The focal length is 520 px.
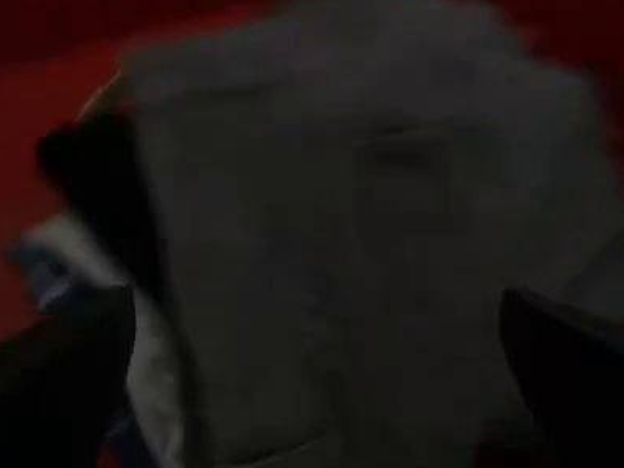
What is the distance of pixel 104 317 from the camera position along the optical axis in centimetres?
8.6

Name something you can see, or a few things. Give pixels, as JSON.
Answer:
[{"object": "blue-and-white plaid cloth", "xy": [56, 265]}]

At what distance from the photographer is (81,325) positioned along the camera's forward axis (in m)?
0.081

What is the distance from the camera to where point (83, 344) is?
79mm

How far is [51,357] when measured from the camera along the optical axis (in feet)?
0.232
